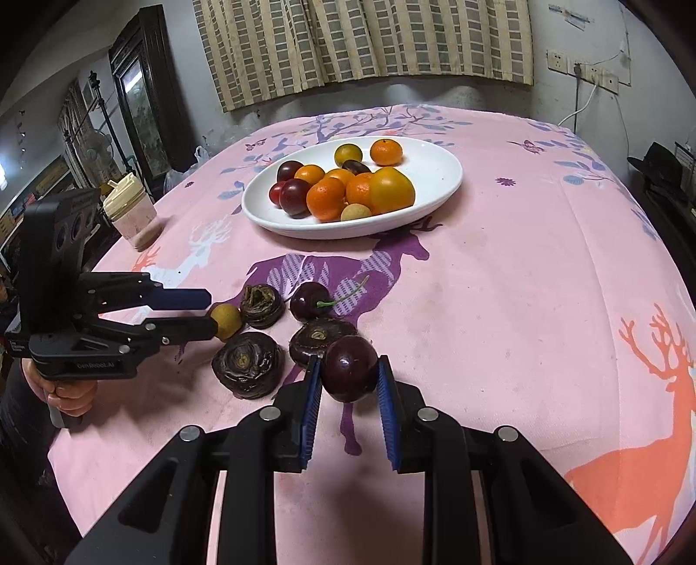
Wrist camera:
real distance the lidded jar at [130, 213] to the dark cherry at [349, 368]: 43.2 cm
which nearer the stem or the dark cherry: the dark cherry
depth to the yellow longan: 18.6 cm
